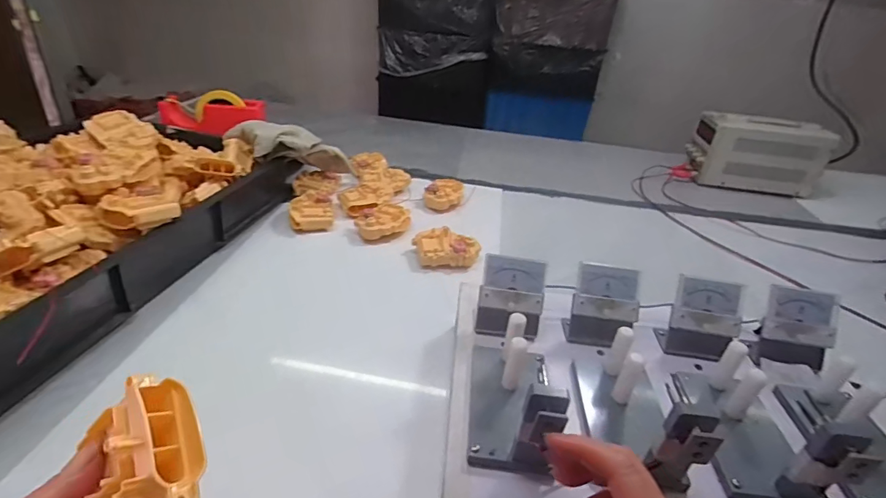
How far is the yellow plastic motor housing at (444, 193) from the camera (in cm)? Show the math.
Edges: (423, 194), (464, 194)
Real size: about 8.1 cm
Size in the image = 464 - 423 = 41 px
Focal length: about 450 px
Distance from the camera = focal length * real size / size in the image = 450 * 8.1 / 41 = 88.9 cm
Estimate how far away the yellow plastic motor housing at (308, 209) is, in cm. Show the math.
Edges: (288, 212), (334, 212)
Real size: about 8.0 cm
Size in the image = 334 - 288 = 46 px
Distance from the camera = focal length * real size / size in the image = 450 * 8.0 / 46 = 78.3 cm
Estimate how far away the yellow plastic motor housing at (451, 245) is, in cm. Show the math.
Edges: (414, 246), (481, 247)
Real size: about 10.6 cm
Size in the image = sqrt((481 - 414)^2 + (247 - 246)^2) = 67 px
Distance from the camera = focal length * real size / size in the image = 450 * 10.6 / 67 = 71.2 cm
